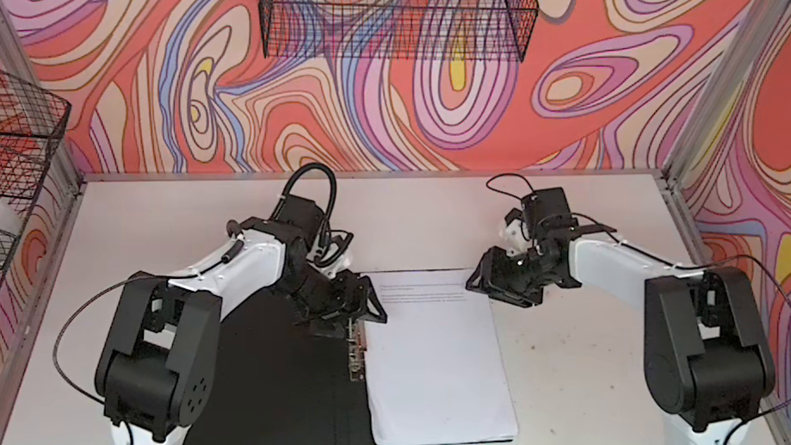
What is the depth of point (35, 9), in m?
1.000
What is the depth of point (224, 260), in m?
0.654
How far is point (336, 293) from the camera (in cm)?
88.8
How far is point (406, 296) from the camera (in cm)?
105.7
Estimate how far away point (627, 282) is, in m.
0.680
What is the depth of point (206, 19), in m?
1.026
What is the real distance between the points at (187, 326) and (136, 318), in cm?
5.0
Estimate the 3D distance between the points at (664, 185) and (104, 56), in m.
1.082
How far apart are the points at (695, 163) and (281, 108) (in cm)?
80.4
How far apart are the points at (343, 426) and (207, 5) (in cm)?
68.6
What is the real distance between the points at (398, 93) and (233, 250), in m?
0.592
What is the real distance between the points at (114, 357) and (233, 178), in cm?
73.5
